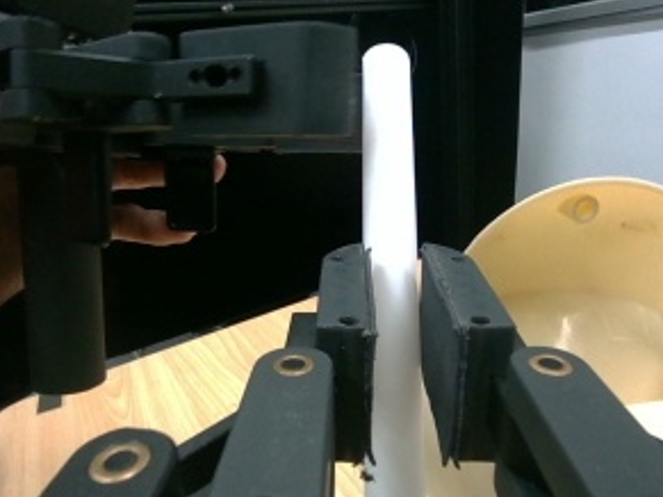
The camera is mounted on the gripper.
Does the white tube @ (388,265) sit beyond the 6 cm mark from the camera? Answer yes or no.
Yes
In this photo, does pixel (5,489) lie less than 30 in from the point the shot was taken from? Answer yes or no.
Yes
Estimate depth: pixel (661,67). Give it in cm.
Around 136.1 cm.
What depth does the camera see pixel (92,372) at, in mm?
Estimated at 193 mm.
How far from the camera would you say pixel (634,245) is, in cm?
Pixel (634,245) sits about 17.1 cm away.
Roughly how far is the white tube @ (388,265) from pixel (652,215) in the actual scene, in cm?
Somewhere around 11.7 cm.
